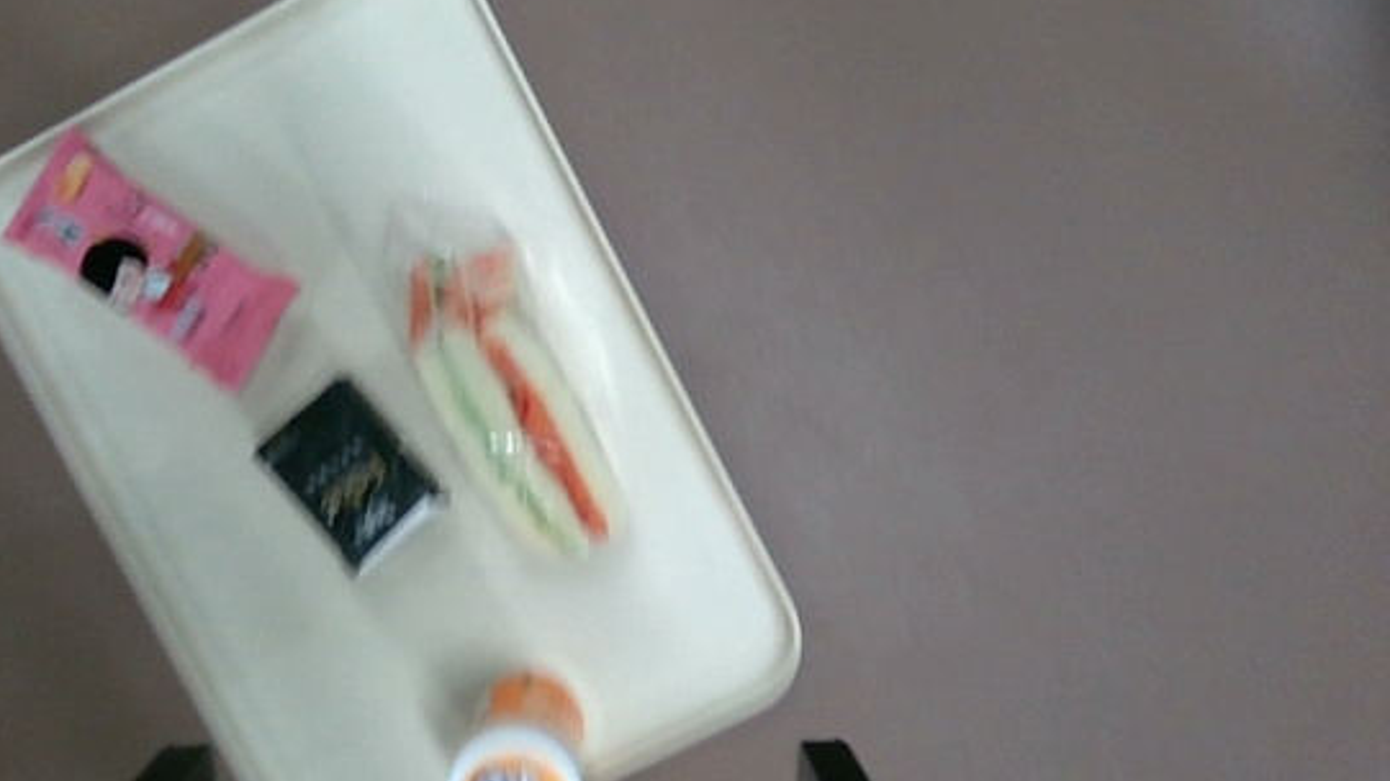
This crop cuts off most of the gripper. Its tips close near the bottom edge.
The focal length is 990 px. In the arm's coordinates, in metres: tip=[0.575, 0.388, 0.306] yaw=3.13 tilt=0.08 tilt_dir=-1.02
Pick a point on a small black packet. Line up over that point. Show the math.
Small black packet: pixel (343, 461)
Going straight down, the gripper lands at: (588, 489)
Offset right in the picture ≈ -0.106 m
Offset up in the picture ≈ 0.017 m
Picture right, in the arm's axes = (cos(yaw), sin(yaw)) = (cos(3.13), sin(3.13)) = (-1.000, 0.012)
Picture up, in the arm's axes = (-sin(yaw), cos(yaw)) = (-0.012, -1.000)
Move = offset right · picture right + offset up · picture up = -0.106 · (-1.000, 0.012) + 0.017 · (-0.012, -1.000) = (0.106, -0.018) m
Goal = tip + move = (0.575, 0.388) + (0.106, -0.018) = (0.681, 0.370) m
Distance to move = √(0.106² + (-0.018)²) = 0.108 m
Already lined up (within 0.02 m)? 0.108 ≥ 0.02, so no
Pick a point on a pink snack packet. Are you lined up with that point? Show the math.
Pink snack packet: pixel (86, 217)
Going straight down, the gripper lands at: (588, 489)
Offset right in the picture ≈ -0.210 m
Offset up in the picture ≈ 0.125 m
Picture right, in the arm's axes = (cos(yaw), sin(yaw)) = (cos(3.13), sin(3.13)) = (-1.000, 0.012)
Picture up, in the arm's axes = (-sin(yaw), cos(yaw)) = (-0.012, -1.000)
Move = offset right · picture right + offset up · picture up = -0.210 · (-1.000, 0.012) + 0.125 · (-0.012, -1.000) = (0.208, -0.128) m
Goal = tip + move = (0.575, 0.388) + (0.208, -0.128) = (0.783, 0.260) m
Distance to move = √(0.208² + (-0.128)²) = 0.244 m
Lined up (within 0.02 m)? 0.244 ≥ 0.02, so no
